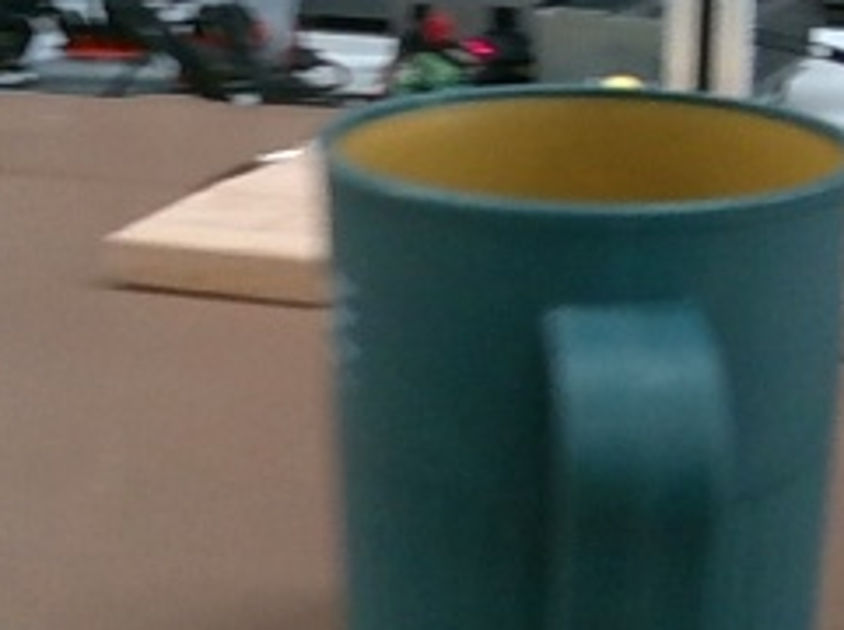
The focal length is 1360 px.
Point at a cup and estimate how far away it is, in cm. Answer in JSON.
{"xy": [590, 274], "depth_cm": 16.5}
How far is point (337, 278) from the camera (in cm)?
19.0
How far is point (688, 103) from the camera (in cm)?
23.4
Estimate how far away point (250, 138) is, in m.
0.67
